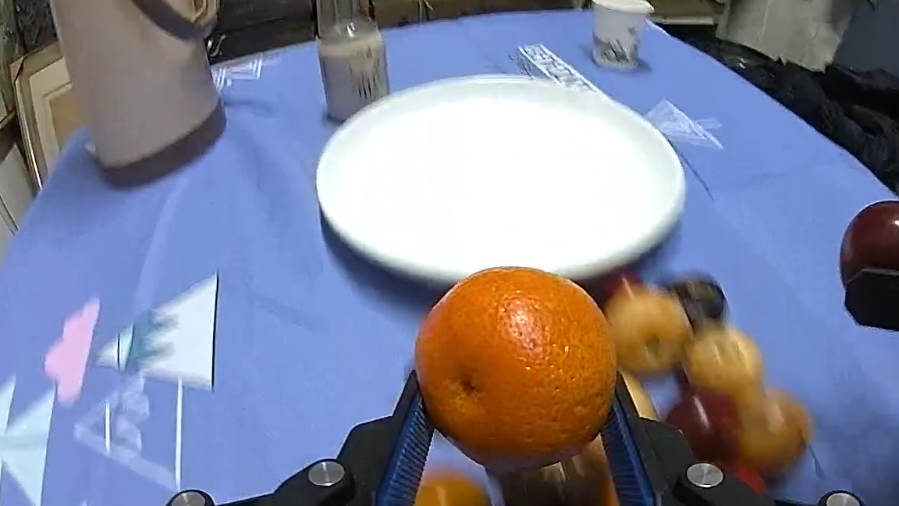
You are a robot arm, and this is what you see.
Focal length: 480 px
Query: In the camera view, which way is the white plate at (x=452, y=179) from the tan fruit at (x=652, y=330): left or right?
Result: left
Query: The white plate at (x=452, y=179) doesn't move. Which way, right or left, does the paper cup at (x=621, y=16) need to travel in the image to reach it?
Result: left
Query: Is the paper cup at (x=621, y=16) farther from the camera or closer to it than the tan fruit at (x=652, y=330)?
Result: farther
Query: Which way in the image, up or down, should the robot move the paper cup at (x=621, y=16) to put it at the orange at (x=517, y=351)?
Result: down
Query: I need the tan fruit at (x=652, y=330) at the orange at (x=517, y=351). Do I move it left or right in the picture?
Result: left
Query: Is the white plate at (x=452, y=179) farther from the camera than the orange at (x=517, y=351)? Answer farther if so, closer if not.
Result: farther
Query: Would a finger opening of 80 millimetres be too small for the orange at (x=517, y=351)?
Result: no
